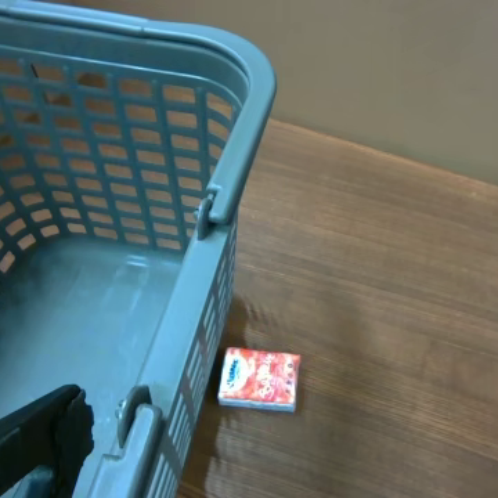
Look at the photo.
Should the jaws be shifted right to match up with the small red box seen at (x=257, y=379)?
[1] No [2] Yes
[1] No
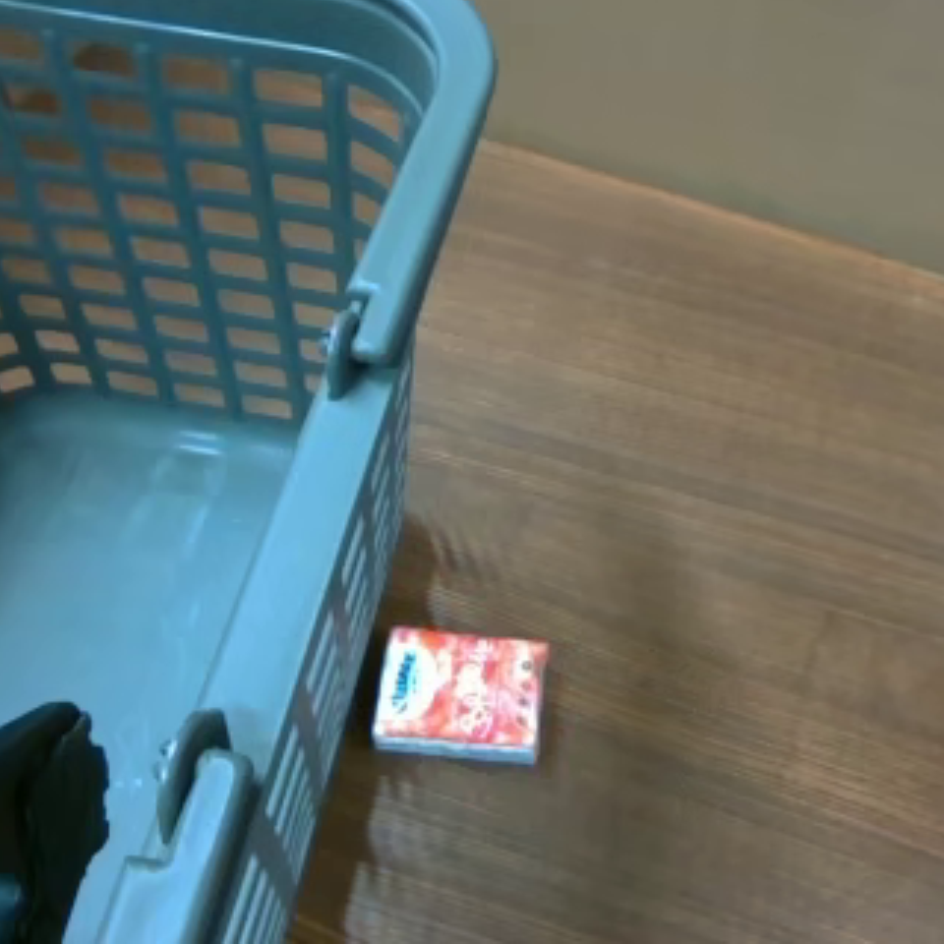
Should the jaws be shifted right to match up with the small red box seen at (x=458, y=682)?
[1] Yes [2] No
[2] No
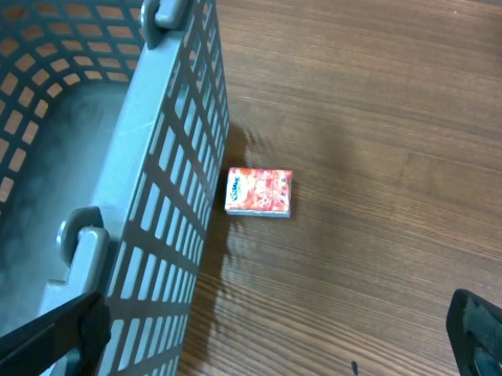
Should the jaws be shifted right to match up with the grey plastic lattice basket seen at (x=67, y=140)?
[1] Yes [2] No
[2] No
